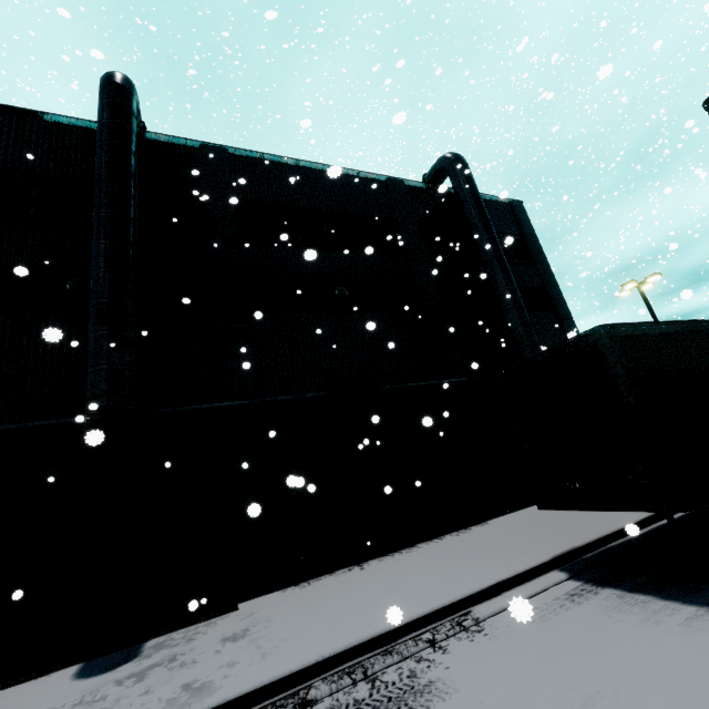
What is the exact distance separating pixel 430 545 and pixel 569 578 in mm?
4257

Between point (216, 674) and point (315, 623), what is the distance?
1.72m

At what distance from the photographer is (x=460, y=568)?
7.51m

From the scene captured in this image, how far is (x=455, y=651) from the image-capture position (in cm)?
490

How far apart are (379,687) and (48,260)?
12.4m

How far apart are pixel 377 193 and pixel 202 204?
7.64 m

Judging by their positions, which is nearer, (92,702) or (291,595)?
(92,702)

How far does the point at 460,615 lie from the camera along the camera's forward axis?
5.80 m

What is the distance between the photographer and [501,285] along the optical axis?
1438 centimetres

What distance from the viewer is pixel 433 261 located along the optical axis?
52.1ft

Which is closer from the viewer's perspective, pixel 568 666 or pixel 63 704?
pixel 568 666

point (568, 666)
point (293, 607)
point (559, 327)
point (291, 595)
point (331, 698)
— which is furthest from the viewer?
point (559, 327)

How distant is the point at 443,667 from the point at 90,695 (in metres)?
5.32

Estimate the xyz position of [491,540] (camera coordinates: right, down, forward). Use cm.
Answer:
(360, 488, 932)

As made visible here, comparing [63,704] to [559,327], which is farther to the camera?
[559,327]

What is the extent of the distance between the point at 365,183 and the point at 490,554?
14.9 meters

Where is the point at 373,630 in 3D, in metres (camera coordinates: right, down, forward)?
(0.29, 4.18, 5.37)

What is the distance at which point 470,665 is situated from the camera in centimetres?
452

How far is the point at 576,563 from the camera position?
6.96m

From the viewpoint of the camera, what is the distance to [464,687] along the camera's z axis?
4.12m

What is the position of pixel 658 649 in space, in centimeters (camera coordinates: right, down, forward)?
(348, 338, 406)

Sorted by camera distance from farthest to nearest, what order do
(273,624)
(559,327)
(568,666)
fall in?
(559,327) > (273,624) > (568,666)

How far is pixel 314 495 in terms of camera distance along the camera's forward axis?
10234 millimetres
